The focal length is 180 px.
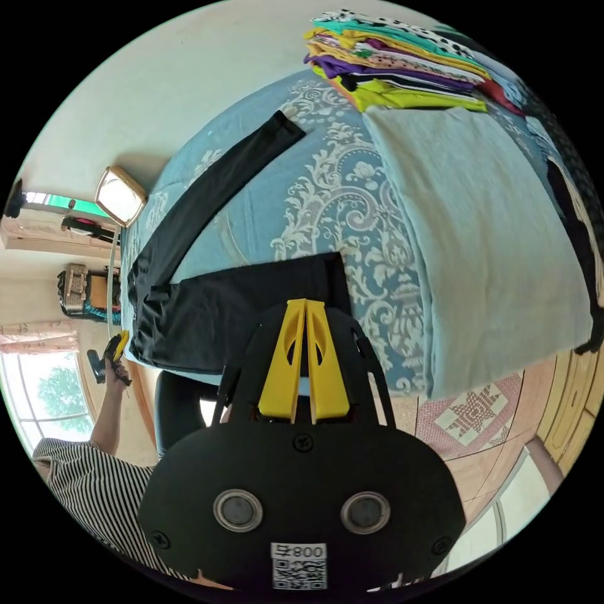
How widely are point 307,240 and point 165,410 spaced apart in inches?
25.05

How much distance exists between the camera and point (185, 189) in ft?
1.37

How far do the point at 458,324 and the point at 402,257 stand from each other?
0.11m

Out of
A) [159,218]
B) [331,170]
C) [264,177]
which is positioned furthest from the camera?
[159,218]

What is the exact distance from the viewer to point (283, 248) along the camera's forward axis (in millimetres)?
268

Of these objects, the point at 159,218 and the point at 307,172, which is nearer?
the point at 307,172

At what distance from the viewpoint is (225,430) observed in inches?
1.80

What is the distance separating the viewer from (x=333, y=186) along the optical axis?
23.5 cm

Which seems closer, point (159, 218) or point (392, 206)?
point (392, 206)

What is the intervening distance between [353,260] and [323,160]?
19.2 cm

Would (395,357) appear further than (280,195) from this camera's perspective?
No

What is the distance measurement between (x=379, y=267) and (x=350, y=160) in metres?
0.19

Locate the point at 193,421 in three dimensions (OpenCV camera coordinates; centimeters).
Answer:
(-37.0, 37.7, 44.3)

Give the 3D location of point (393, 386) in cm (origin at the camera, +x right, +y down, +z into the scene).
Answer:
(11.6, 10.3, 20.0)

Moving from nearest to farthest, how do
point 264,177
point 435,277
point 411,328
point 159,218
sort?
point 435,277 → point 411,328 → point 264,177 → point 159,218

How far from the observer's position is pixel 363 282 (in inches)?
8.62

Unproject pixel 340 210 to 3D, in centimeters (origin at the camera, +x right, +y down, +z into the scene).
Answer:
(5.2, -14.1, 23.2)

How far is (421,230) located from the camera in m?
0.15

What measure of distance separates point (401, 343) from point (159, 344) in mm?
610

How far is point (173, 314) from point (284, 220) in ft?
1.23

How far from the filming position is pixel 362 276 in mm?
220

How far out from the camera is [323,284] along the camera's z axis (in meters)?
0.23

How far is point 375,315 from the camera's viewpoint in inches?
8.34
